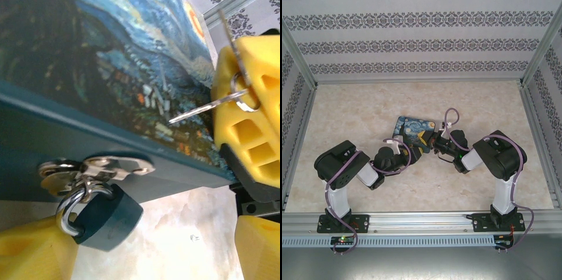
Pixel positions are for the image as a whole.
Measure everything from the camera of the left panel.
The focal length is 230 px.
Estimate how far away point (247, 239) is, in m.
0.08
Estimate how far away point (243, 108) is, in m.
0.09
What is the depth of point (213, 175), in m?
0.09
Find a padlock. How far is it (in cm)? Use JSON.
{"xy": [108, 217], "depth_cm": 7.8}
